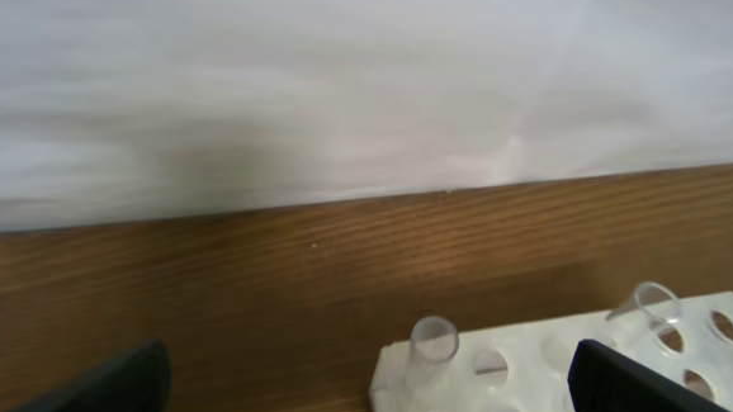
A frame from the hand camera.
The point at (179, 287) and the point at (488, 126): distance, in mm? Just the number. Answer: 241
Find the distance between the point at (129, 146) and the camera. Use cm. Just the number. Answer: 25.2
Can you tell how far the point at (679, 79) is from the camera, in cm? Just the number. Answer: 27.6
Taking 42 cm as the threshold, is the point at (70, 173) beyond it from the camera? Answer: no
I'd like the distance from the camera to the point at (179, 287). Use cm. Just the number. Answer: 28.1
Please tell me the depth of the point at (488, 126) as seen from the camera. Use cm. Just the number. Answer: 28.5
